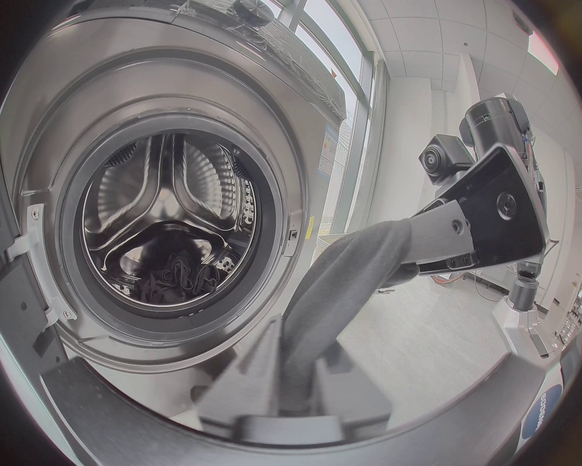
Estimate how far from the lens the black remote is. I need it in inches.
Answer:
This image doesn't seem to have a black remote in it.
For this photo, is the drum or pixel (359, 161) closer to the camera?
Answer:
Looks like the drum.
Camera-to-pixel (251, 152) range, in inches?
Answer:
Pixel (251, 152) sits about 7.7 inches away.
